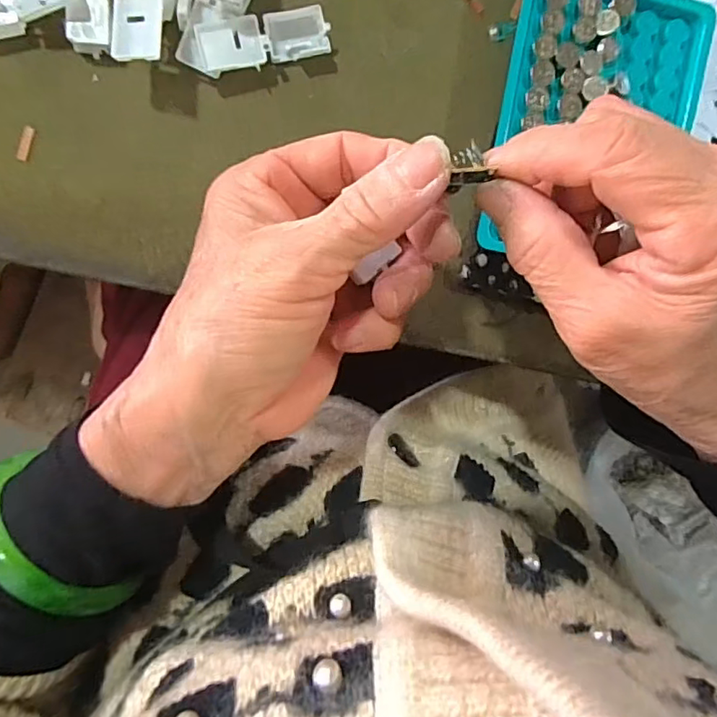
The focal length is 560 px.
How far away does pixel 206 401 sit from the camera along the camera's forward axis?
17.2 centimetres

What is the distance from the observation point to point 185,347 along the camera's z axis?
0.168m

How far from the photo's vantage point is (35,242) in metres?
0.238

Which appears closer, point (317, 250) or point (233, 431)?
point (317, 250)

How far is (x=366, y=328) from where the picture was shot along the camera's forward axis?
7.77 inches

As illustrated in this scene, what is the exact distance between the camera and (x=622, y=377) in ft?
0.583

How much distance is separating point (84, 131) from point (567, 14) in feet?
0.727

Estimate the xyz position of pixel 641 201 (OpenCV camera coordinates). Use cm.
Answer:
(7.5, -4.2, 14.7)

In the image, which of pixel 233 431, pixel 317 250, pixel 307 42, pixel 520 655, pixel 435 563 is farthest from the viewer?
pixel 307 42

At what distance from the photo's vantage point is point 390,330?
0.199 meters

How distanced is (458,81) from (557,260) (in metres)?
0.135

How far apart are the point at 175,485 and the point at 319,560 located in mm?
63

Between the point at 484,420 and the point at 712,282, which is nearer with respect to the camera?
the point at 712,282

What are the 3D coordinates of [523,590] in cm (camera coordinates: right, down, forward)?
(6.0, 8.4, 21.2)

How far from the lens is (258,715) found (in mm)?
151

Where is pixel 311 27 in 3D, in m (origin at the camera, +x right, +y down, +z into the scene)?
(-0.021, -0.149, 0.240)

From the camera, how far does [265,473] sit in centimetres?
29.4

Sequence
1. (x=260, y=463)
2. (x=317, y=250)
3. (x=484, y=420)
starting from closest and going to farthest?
(x=317, y=250), (x=260, y=463), (x=484, y=420)

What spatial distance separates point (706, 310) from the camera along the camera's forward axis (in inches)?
6.07

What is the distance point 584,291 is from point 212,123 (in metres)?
0.177

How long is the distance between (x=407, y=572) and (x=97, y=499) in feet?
0.355

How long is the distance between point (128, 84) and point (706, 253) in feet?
0.758

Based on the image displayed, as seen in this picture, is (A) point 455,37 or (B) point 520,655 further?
(A) point 455,37
